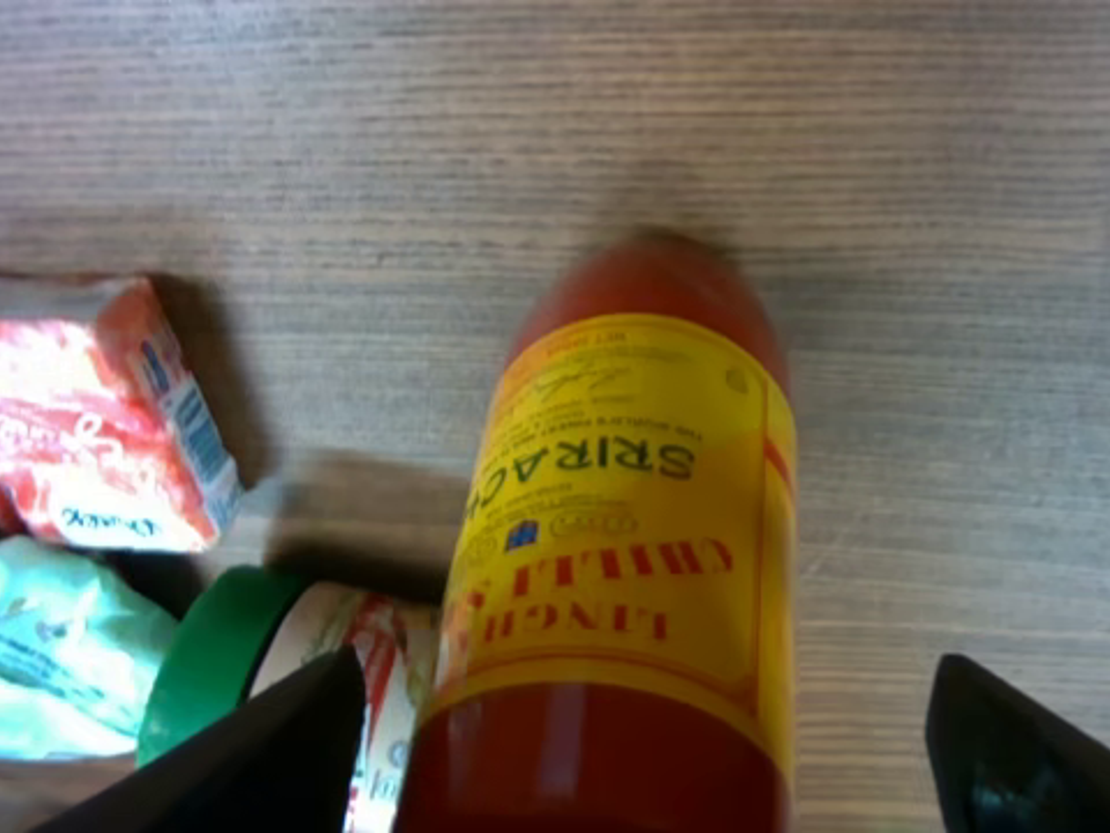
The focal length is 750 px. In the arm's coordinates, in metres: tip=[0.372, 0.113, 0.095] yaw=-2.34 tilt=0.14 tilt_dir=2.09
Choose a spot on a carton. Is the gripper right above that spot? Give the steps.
Carton: pixel (72, 440)
Spot straight below the gripper: (664, 322)
Error right in the picture ≈ -0.146 m
Error up in the picture ≈ -0.025 m
Picture right, in the arm's axes = (cos(yaw), sin(yaw)) = (cos(-2.34), sin(-2.34)) = (-0.696, -0.718)
Picture up, in the arm's axes = (-sin(yaw), cos(yaw)) = (0.718, -0.696)
Move = error right * picture right + error up * picture up = -0.146 * (-0.696, -0.718) + (-0.025) * (0.718, -0.696) = (0.084, 0.122) m
New position = tip + move = (0.372, 0.113) + (0.084, 0.122) = (0.456, 0.235) m
Length of the move = sqrt(0.084^2 + 0.122^2) = 0.148 m
Lined up (within 0.02 m)? 0.148 >= 0.02, so no
